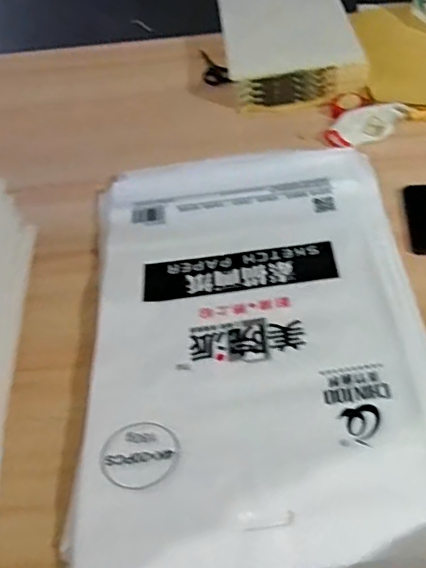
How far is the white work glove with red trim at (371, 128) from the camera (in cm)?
99.5
